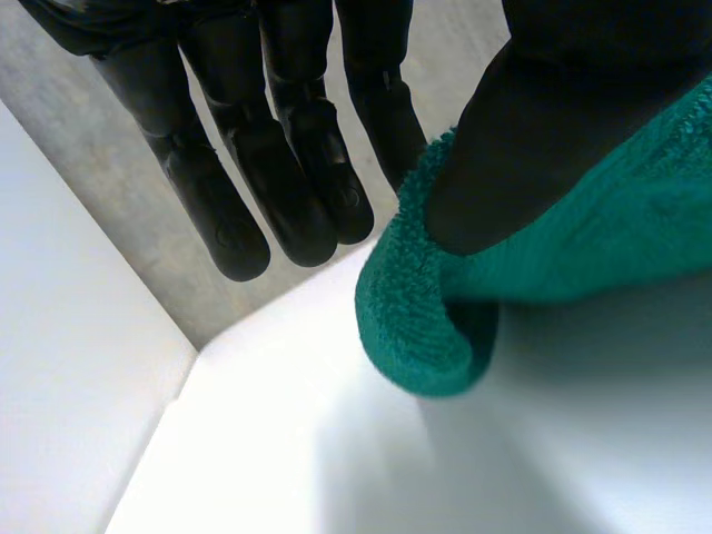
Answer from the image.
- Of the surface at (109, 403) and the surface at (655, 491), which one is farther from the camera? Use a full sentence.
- Of the pair the surface at (655, 491) and the surface at (109, 403), the one farther out is the surface at (109, 403).
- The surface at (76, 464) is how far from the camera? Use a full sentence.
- Seen from the camera, the surface at (76, 464) lies at a depth of 334 millimeters.
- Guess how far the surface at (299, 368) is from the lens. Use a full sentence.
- The surface at (299, 368) sits 378 millimeters from the camera.
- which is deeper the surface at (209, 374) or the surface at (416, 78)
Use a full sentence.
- Between the surface at (209, 374) and the surface at (416, 78), the one lying at greater depth is the surface at (416, 78).
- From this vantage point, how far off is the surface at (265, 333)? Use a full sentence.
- The surface at (265, 333) sits 525 millimeters from the camera.
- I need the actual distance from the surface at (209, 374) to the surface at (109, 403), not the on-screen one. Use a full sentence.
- The surface at (209, 374) and the surface at (109, 403) are 119 millimeters apart.
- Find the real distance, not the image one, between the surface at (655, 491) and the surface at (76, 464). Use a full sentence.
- The surface at (655, 491) and the surface at (76, 464) sit about 377 millimeters from each other.
